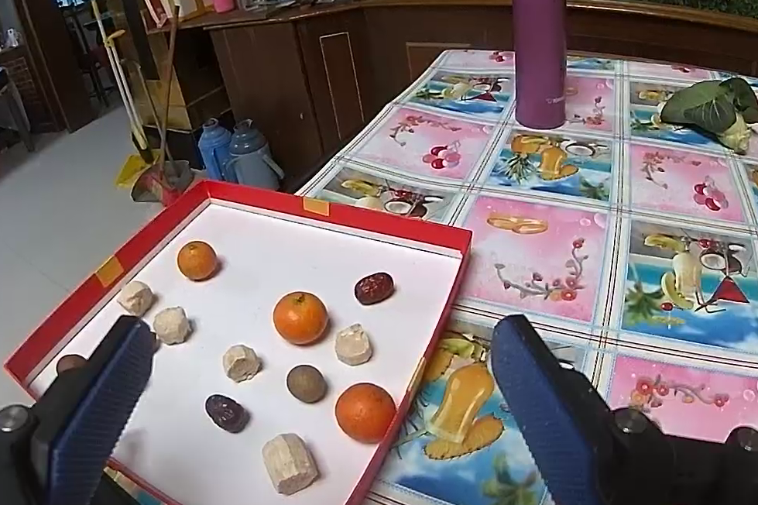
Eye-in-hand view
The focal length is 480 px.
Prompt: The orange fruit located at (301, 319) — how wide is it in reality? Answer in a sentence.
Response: The span of the orange fruit located at (301, 319) from edge to edge is 35 mm.

